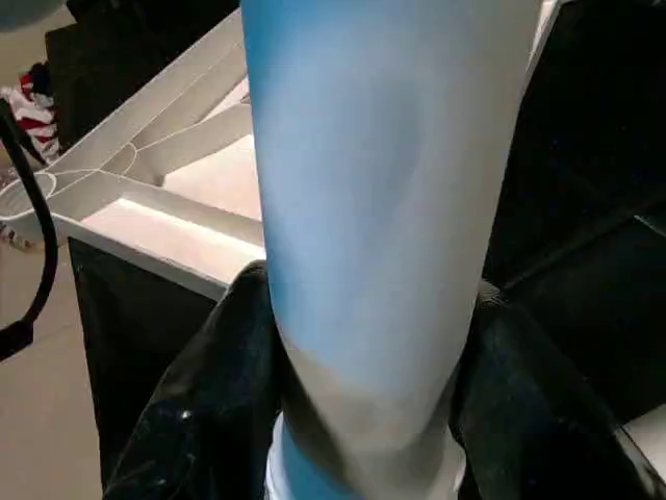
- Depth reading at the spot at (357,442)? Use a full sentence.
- The spot at (357,442) is at a depth of 75 millimeters.
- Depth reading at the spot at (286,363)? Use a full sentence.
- The spot at (286,363) is at a depth of 74 millimeters.
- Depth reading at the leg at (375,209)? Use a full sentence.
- The leg at (375,209) is at a depth of 54 millimeters.
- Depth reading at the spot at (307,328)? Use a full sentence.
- The spot at (307,328) is at a depth of 67 millimeters.
